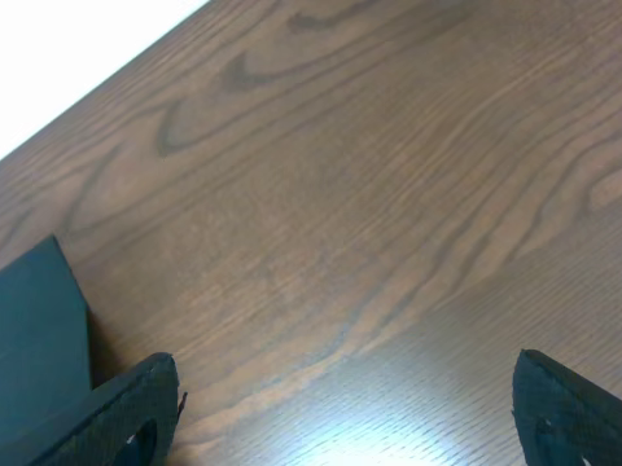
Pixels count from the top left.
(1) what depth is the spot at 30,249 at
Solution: 43.5cm
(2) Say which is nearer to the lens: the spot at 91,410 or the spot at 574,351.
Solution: The spot at 91,410
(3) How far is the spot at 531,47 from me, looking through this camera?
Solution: 33.3cm
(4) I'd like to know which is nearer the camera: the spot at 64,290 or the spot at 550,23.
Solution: The spot at 550,23
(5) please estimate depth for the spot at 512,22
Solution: 33.8cm
